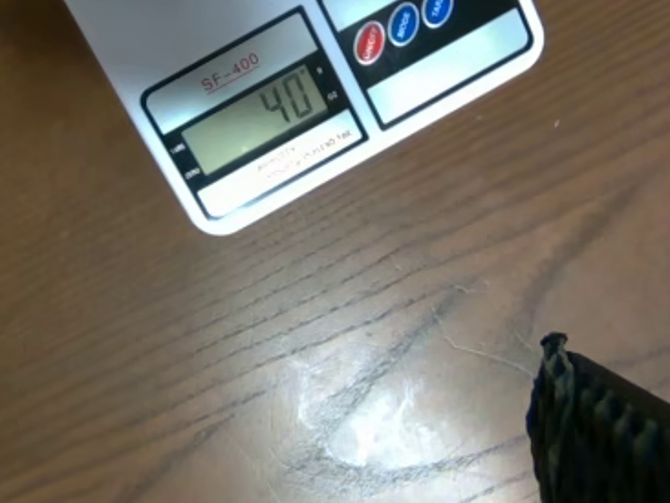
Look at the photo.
| remaining stroke from the jaw tips to the scale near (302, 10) | 5.8 in. |
| the scale lateral side relative to the gripper | Right. |
| in-hand camera vertical offset from the tool axis to the scale | Up 1.2 in. |
